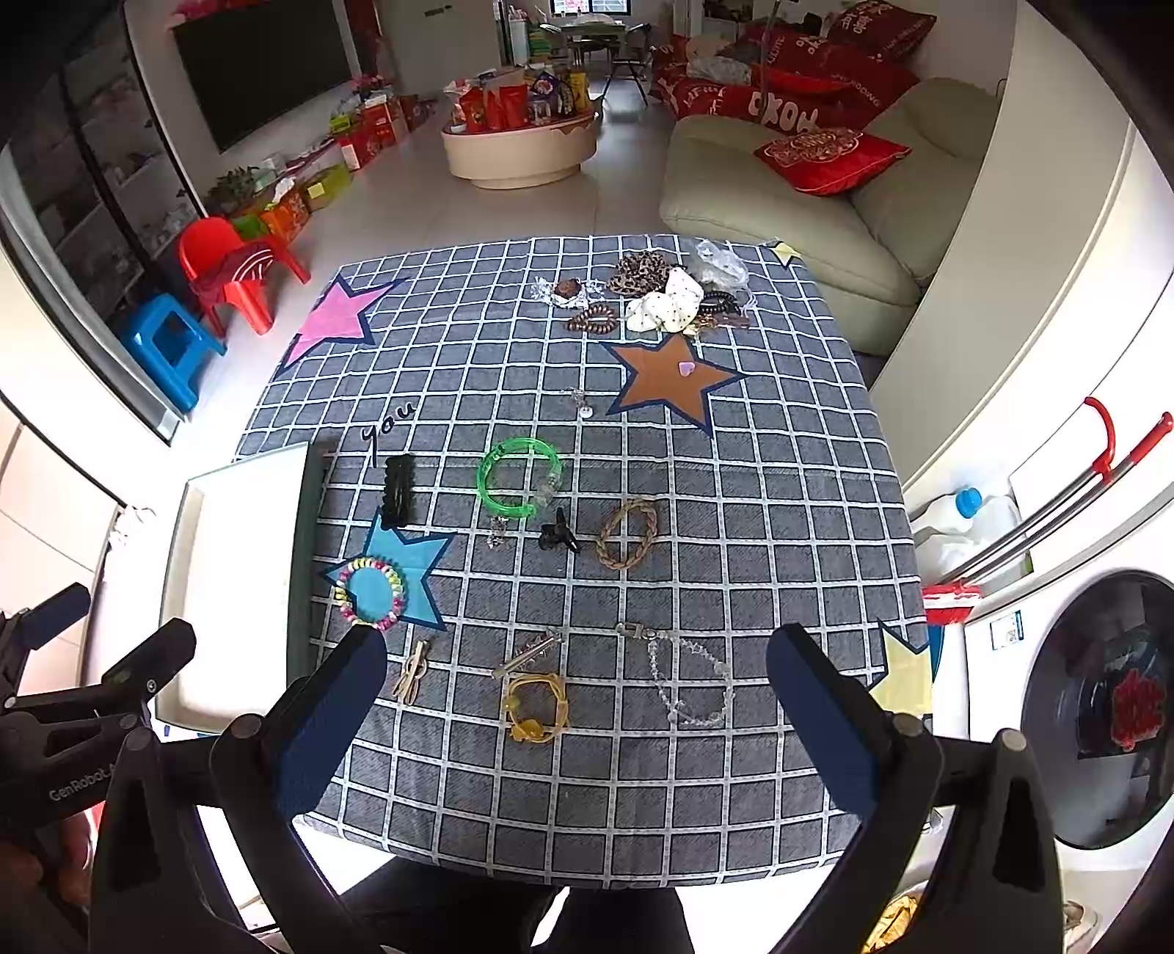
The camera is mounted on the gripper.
(1) Is the 1.1 inches finger gap too small to fit the jewelry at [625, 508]?
Options: Yes | No
Solution: Yes
(2) Which horizontal direction should the black hair clip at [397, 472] be moved so that it is in the centre of the image, not off to one side?
Options: left | right
Solution: right
(3) Can you tell me if the black hair clip is right or left of the jewelry in this shot?
Options: left | right
Solution: left
